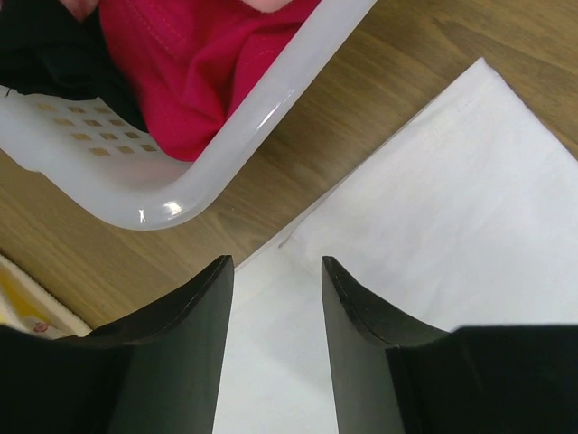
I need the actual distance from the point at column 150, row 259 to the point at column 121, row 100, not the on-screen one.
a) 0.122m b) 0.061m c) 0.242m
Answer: a
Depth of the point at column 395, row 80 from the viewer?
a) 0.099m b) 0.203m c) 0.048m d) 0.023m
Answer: b
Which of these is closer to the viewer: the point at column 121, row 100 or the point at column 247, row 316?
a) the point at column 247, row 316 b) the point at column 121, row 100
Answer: b
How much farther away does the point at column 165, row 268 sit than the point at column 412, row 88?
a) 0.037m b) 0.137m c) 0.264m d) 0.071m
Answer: a
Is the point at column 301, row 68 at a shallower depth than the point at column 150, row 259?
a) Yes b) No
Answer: a
